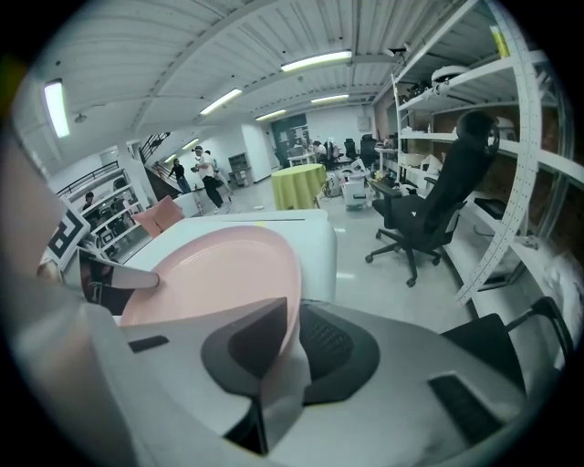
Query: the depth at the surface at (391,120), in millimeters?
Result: Approximately 2129 millimeters.
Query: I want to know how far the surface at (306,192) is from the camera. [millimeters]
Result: Close to 1366 millimeters.
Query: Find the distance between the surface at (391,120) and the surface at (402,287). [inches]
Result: 133.2 inches or so.
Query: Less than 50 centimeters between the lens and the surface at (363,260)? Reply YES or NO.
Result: NO.
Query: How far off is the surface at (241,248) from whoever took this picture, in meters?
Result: About 0.166 meters.
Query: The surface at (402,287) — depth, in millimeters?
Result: 817 millimeters, roughly.
